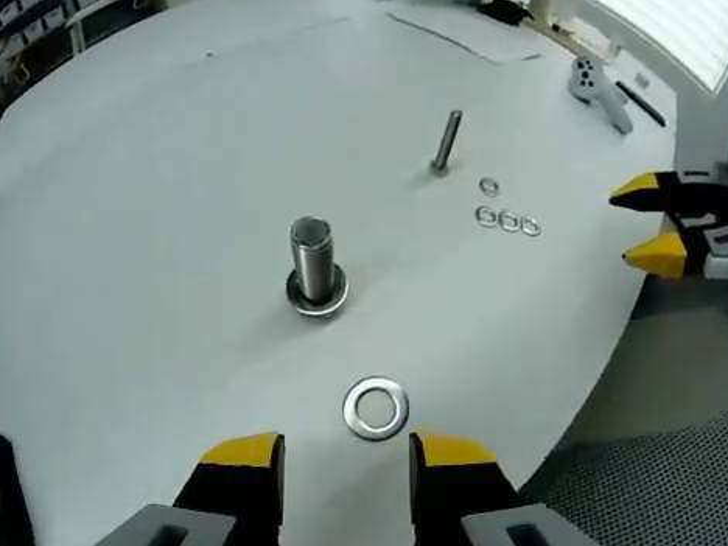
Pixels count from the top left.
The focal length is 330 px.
Q1. Please report the distance between the lens and the short metal cylinder @ (313, 246).
A1. 14.1 centimetres

Q2. How much jaw opening does the short metal cylinder @ (313, 246) require?
A2. 1.8 centimetres

